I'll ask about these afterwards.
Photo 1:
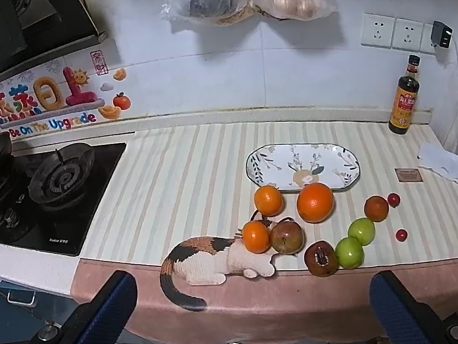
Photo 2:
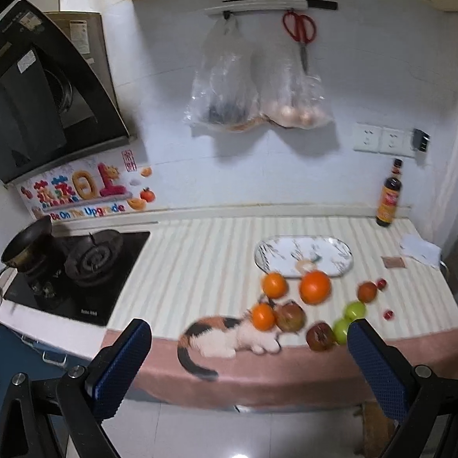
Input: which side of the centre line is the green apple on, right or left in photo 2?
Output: right
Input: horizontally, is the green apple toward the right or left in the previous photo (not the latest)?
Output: right
